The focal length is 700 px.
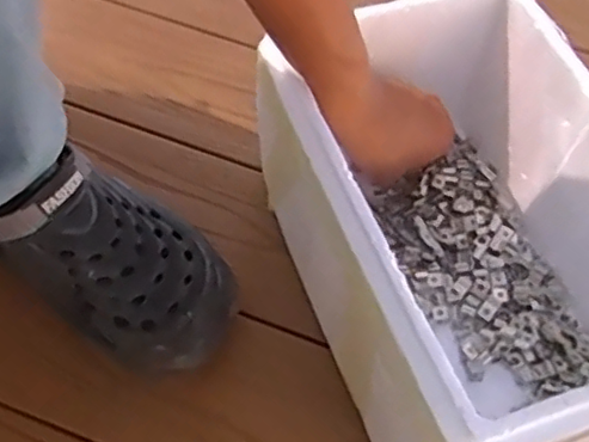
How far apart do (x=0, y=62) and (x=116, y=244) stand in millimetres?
200

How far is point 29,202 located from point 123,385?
16.0cm

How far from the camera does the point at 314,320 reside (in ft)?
1.864

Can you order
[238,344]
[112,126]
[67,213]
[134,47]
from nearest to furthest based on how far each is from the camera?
[67,213] → [238,344] → [112,126] → [134,47]

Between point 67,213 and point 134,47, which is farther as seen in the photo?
point 134,47

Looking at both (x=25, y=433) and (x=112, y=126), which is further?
(x=112, y=126)

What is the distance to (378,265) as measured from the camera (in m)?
0.418

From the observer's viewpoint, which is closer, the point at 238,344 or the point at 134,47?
the point at 238,344

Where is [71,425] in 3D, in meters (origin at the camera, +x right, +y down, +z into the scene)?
(-0.171, 0.156, 0.515)

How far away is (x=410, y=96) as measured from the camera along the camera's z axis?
1.757ft

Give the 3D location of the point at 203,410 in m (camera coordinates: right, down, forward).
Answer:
(-0.071, 0.147, 0.526)

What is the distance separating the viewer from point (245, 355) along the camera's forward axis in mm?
552

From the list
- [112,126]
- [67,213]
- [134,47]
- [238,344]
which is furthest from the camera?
[134,47]

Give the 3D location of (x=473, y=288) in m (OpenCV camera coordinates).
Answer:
(0.146, 0.056, 0.568)

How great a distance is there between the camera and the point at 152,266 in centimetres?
52.0

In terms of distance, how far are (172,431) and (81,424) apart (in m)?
0.070

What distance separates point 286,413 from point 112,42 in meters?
0.438

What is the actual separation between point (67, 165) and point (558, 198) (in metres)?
0.377

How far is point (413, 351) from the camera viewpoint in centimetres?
38.8

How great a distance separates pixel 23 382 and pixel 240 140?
0.290 metres

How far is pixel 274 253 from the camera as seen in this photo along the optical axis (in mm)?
606

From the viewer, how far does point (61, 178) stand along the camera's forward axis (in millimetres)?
502

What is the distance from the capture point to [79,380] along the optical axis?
21.35 inches
